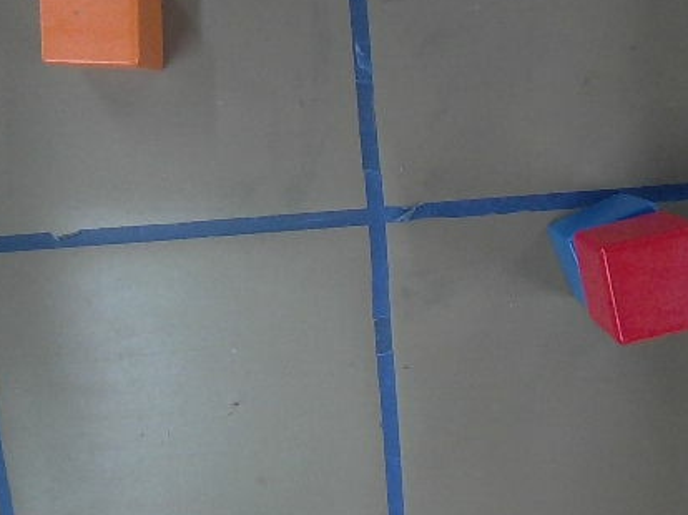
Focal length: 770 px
Along the viewing direction, how far away is the point at (63, 500)?
A: 100.9 centimeters B: 208.5 centimeters C: 48.8 centimeters D: 430.9 centimeters
Answer: C
How much distance separates the camera from the point at (72, 153)?
A: 44.9 centimeters B: 9.8 centimeters C: 95.9 centimeters D: 21.0 centimeters
Answer: A
What depth would a depth sensor at the camera report for the point at (454, 308)?
A: 45.8 centimeters B: 94.2 centimeters
Answer: A
What's the camera's distance to the point at (20, 288)?
A: 74.3 centimeters B: 46.4 centimeters
Answer: B
Estimate the camera's range to the point at (183, 391).
A: 71.4 centimeters B: 47.3 centimeters
Answer: B
Between the point at (308, 457) and the point at (20, 288), how far is it?
A: 82.5 centimeters B: 40.7 centimeters C: 20.0 centimeters
Answer: C
How far does the point at (27, 178) lie from the point of view of this shot?
A: 21.6 centimeters B: 45.2 centimeters
Answer: B
Is it more than 27 centimeters from the camera to the point at (308, 457)?
A: Yes B: No
Answer: A
